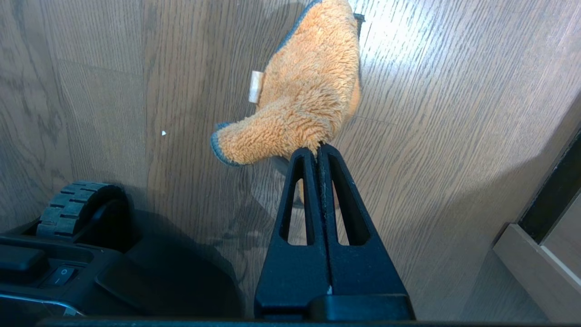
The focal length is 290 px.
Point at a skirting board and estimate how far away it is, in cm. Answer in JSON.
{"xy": [551, 284], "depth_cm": 38.3}
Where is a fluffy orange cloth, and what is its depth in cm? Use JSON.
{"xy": [309, 94], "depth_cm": 14.9}
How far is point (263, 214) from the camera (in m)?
0.51
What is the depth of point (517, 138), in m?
0.43
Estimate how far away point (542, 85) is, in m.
0.40
